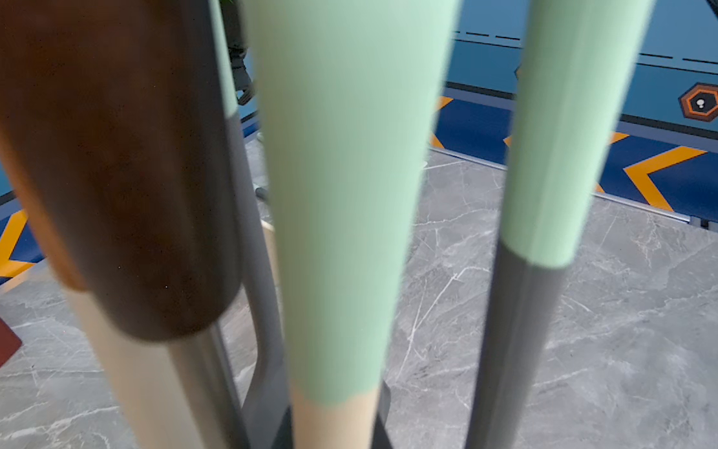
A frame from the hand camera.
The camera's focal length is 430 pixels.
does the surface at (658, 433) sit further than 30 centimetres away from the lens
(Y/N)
Y
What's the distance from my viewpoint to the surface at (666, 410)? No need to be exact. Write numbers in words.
thirty-seven centimetres
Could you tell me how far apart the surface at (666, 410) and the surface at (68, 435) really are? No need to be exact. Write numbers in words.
forty-eight centimetres
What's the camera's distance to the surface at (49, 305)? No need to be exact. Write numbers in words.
forty-six centimetres
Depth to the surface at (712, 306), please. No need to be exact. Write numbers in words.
forty-four centimetres
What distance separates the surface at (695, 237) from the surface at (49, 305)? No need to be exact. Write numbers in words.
seventy-two centimetres
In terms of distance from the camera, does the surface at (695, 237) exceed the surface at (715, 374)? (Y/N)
Y
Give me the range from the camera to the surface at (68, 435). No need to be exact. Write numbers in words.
thirty-five centimetres
